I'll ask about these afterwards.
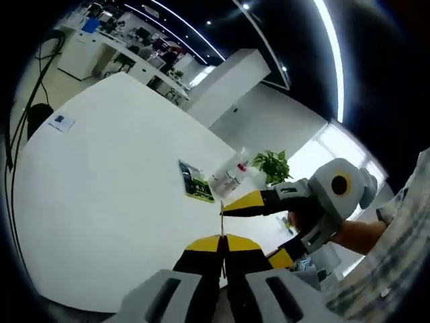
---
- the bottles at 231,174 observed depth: 49.4 cm
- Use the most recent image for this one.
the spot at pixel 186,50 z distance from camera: 444.3 cm
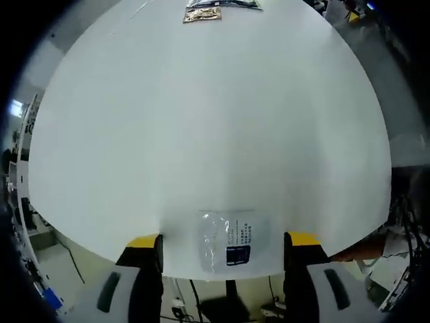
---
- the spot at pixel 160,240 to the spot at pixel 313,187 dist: 14.4 cm
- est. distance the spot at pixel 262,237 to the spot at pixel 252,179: 5.5 cm
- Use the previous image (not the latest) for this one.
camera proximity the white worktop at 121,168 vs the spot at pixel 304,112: the white worktop at 121,168
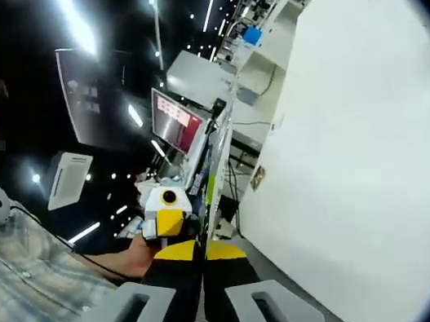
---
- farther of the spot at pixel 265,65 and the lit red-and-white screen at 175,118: the spot at pixel 265,65
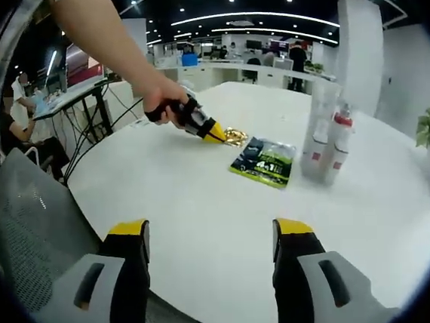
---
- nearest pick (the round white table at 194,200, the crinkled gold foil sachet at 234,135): the round white table
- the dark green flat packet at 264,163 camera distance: 31.8 cm
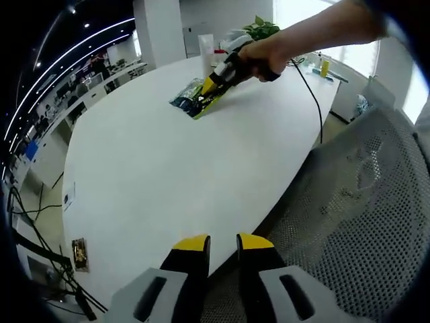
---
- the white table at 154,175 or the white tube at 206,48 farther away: the white tube
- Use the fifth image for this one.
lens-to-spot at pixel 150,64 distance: 190.8 cm
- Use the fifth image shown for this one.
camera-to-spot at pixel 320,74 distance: 61.8 cm
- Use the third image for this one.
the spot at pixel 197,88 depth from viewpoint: 439.3 cm
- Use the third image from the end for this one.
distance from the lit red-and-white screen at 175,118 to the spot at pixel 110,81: 29.9 cm
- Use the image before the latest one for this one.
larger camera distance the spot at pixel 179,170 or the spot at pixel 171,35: the spot at pixel 171,35
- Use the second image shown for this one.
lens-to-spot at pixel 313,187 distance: 11.6 cm
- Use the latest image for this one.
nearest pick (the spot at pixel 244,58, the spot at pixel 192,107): the spot at pixel 244,58
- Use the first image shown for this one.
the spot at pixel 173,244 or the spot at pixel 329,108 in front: the spot at pixel 173,244
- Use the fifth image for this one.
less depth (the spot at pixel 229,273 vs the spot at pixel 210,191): the spot at pixel 229,273
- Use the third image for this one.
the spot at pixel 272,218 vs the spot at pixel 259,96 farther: the spot at pixel 259,96
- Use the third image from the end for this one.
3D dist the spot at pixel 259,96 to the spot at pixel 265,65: 78.6 cm
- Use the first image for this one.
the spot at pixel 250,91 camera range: 362.0 cm
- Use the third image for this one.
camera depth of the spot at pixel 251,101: 415.4 cm
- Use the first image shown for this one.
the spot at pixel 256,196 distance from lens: 15.5 cm
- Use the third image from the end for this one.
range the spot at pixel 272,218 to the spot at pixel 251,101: 424.8 cm
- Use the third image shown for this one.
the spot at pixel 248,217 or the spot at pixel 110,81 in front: the spot at pixel 248,217
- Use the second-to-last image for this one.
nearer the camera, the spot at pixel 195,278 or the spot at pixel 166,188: the spot at pixel 195,278
